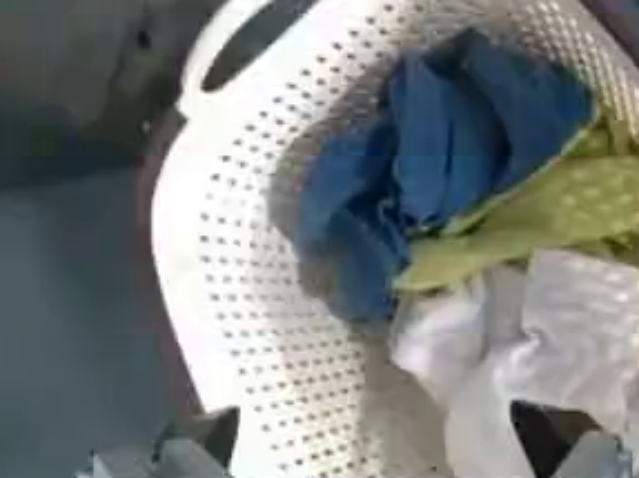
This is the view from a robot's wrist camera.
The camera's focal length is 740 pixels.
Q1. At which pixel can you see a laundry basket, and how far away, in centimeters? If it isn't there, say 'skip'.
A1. (306,325), 54 centimeters

